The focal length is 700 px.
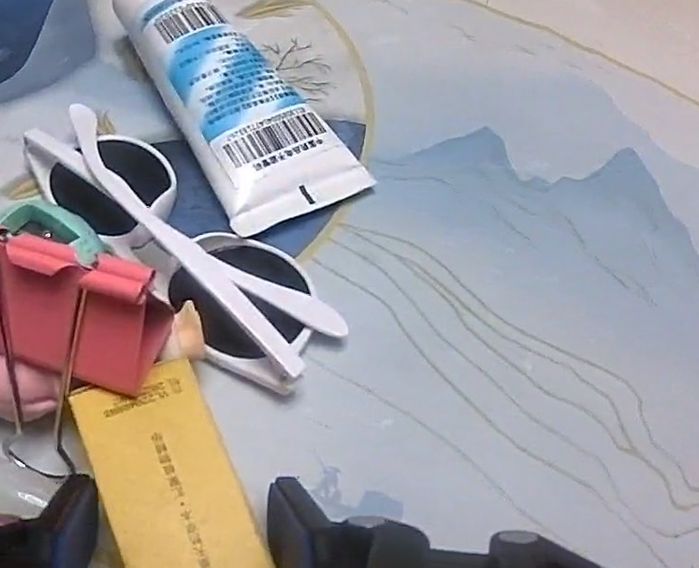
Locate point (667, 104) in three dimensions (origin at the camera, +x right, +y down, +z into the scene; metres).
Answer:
(0.162, -0.089, 0.316)

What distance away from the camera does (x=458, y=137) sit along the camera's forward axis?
273 mm

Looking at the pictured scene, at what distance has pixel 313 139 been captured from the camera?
24.0 centimetres

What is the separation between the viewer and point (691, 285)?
25.2 cm

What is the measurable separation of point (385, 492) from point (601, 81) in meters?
0.228

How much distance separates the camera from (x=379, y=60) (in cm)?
29.3

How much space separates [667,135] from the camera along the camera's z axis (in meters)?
0.301

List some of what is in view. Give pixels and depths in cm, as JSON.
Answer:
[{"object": "yellow box", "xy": [190, 533], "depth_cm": 14.2}]

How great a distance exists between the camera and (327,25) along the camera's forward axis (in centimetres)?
30.1

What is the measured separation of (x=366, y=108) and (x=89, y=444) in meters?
0.177

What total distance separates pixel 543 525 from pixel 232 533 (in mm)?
97

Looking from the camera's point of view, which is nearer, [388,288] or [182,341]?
[182,341]

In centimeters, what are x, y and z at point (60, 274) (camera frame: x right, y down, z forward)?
(-6.2, -0.2, 14.2)

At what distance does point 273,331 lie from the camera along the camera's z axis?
0.624 ft

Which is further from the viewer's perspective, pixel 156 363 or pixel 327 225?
pixel 327 225

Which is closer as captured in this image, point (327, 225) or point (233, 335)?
point (233, 335)

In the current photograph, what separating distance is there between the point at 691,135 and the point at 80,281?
0.945 ft

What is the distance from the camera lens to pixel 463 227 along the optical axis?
0.809 feet
